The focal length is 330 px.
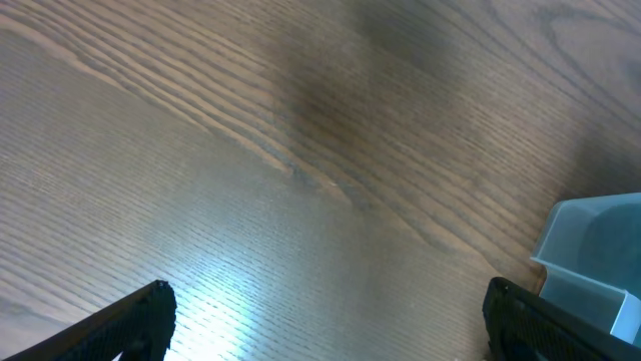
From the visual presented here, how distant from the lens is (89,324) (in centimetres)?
6.7

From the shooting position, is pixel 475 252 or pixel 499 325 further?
pixel 475 252

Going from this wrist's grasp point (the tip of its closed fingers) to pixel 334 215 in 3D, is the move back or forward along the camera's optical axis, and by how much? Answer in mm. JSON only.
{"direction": "forward", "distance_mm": 193}

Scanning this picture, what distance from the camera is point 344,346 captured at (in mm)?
285

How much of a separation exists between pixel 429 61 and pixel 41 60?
33.5 cm

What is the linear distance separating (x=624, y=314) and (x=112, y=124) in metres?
0.377

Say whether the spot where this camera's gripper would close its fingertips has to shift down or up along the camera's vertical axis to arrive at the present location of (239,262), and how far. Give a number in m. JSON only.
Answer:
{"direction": "down", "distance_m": 0.035}

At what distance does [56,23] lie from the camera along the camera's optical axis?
0.270 metres

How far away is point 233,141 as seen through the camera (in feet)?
0.923

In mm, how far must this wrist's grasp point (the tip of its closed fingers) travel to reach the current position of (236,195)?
200

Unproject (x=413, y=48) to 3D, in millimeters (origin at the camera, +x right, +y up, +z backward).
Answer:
(84, 124, -302)

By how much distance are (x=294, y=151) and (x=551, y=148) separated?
24.8cm

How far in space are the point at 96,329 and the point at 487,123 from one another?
0.326m

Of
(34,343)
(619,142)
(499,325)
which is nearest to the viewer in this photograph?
(499,325)

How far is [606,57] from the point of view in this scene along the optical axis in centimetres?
32.4

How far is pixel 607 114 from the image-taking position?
1.056 ft

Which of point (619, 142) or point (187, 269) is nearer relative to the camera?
point (187, 269)

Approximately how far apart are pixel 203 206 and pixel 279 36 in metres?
0.163

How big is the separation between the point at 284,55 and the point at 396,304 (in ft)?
0.798

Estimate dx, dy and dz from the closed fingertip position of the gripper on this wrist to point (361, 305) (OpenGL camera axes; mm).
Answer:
(34, -76, -192)

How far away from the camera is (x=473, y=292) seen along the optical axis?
0.982 ft

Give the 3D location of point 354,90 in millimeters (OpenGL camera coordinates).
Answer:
(28, 82, -295)

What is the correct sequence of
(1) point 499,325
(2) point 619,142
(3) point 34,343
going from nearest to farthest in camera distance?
(1) point 499,325 → (3) point 34,343 → (2) point 619,142

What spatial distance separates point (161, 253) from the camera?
271mm

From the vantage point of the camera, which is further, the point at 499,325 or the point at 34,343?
the point at 34,343

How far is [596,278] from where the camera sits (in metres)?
0.221

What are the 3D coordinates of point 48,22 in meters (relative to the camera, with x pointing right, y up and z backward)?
(-0.229, 0.133, -0.269)
